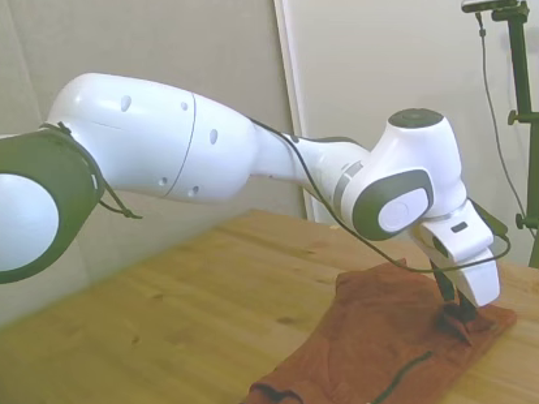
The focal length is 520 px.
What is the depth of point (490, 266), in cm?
65.2
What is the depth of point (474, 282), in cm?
64.9
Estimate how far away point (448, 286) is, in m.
0.817
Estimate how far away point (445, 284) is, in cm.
81.4
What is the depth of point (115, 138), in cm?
43.7
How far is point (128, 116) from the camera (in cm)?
44.1
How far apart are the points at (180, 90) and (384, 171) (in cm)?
25.1
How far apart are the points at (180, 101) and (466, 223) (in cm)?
39.0
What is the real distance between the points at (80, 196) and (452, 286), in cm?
60.2
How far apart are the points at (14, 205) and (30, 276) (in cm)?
5.8
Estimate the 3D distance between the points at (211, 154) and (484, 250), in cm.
37.6
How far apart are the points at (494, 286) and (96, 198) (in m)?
0.484
